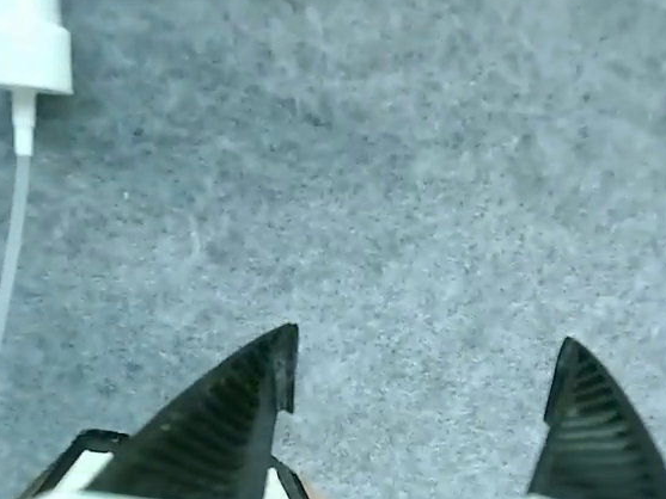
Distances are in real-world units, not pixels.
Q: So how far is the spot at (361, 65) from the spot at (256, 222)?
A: Roughly 57 millimeters.
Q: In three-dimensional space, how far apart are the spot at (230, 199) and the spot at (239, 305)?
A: My estimate is 34 millimeters.
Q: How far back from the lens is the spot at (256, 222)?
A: Somewhere near 167 millimeters.
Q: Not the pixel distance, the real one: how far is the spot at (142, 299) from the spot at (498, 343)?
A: That's roughly 117 millimeters.
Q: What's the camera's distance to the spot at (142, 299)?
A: Its depth is about 172 millimeters.
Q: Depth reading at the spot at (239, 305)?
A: The camera is 174 millimeters from the spot at (239, 305).
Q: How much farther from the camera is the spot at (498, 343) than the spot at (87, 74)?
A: By about 29 millimeters.
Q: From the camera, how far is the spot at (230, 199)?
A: 165 millimeters from the camera.
